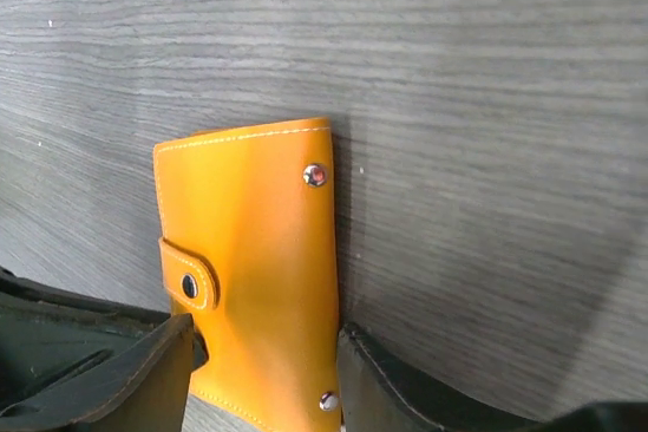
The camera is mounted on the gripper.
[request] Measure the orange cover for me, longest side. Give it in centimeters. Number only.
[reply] 10.2
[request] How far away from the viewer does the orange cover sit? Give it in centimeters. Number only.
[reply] 14.6
